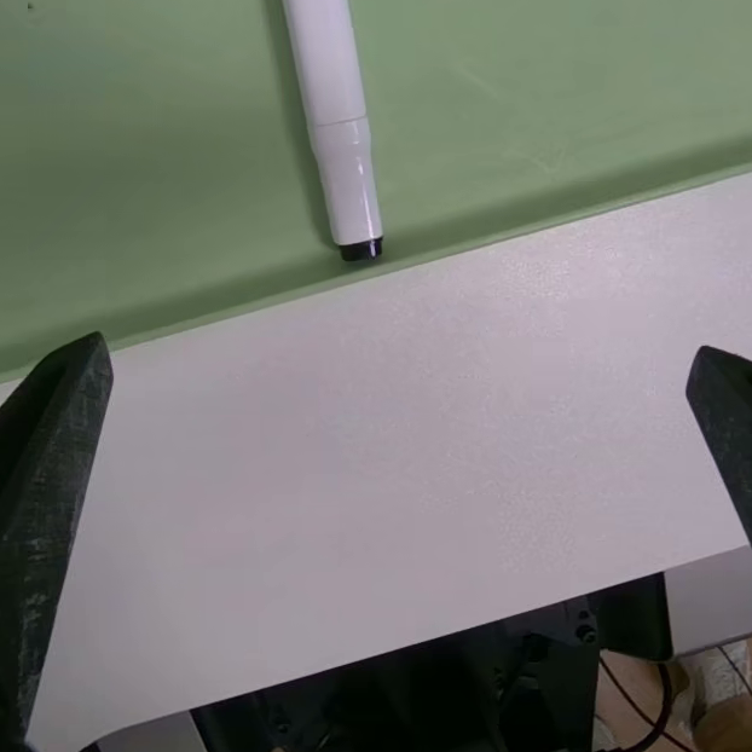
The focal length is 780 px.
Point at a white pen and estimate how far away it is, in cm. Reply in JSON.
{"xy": [331, 96], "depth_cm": 19.0}
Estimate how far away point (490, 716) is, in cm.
33.4
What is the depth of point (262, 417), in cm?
24.0
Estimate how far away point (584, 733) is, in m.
0.47
